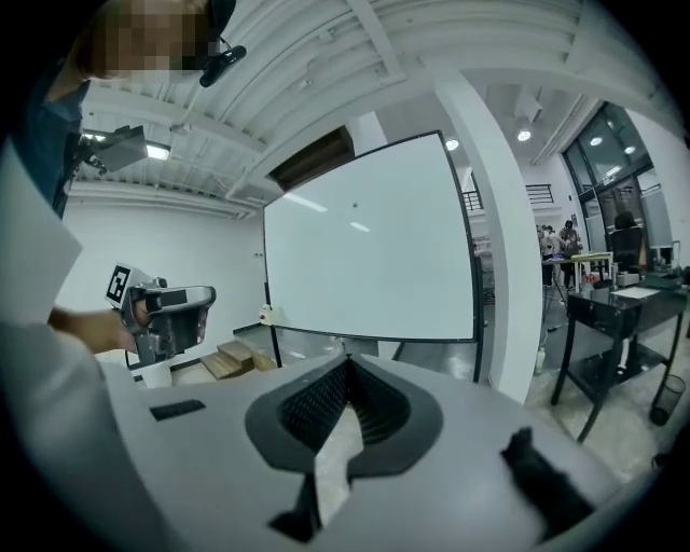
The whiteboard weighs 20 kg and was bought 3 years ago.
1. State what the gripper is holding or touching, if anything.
The gripper doesn't appear to be holding anything.
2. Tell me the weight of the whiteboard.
The whiteboard weighs 20 kg.
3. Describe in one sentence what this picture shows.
A fisheye view from a gripper shows a bright white room with a large whiteboard on a stand, a person with a blurred face holding a handheld device on the left, and a dark table on the right.
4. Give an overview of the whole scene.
The scene is an indoor space with white walls, exposed white ceiling beams and a large framed whiteboard in the middle. On the left, a person whose face is blurred holds a grey and black device with a black-and-white marker attached. On the right, past a white pillar, there are a dark table with items on it, tall windows and a few people in the background.
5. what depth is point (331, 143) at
1.54 meters
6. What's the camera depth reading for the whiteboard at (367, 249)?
0.68 meters
